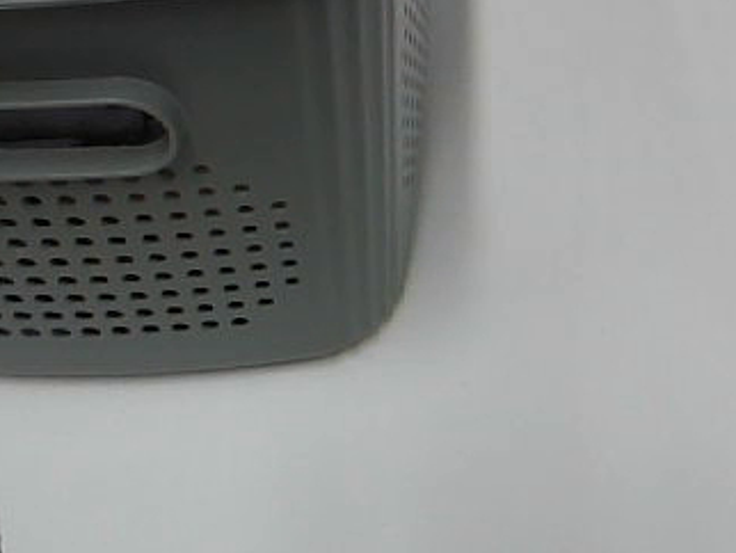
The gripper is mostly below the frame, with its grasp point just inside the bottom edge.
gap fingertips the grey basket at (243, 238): 0.252m.
